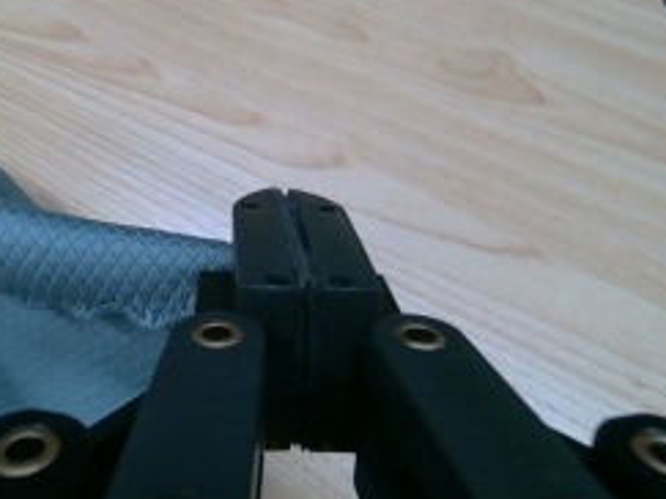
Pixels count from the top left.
Depth to the spot at column 143, row 179, please. In centimetres, please. Looks like 18.9 centimetres.
am i right that the spot at column 259, row 412 is further from camera than the spot at column 360, row 308 no
Given the spot at column 56, row 20 and the spot at column 398, row 492, return the one farther from the camera. Looks like the spot at column 56, row 20.
Depth to the spot at column 204, row 149, please. In centimetres, please. About 19.8 centimetres from the camera.
How far does the camera sit from the spot at column 519, row 193 (centimetres)? Around 20.1 centimetres.
Estimate the true distance between the spot at column 360, row 308 and the spot at column 204, row 149. In centimetres, please. My estimate is 13.3 centimetres.
